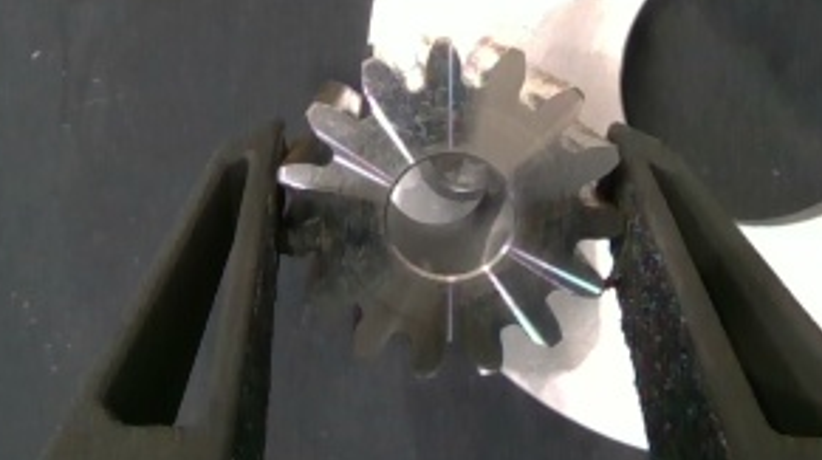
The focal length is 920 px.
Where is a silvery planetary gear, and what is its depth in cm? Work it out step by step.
Location: (450, 210)
Endpoints: (435, 369), (456, 48)
Size in pixels = sqrt((456 - 435)^2 + (369 - 48)^2) = 322 px
Real size: about 4.2 cm
Distance from the camera = focal length * real size / size in pixels = 920 * 4.2 / 322 = 12.0 cm
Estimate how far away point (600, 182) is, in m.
0.12
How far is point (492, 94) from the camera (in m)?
0.12
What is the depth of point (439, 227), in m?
0.11
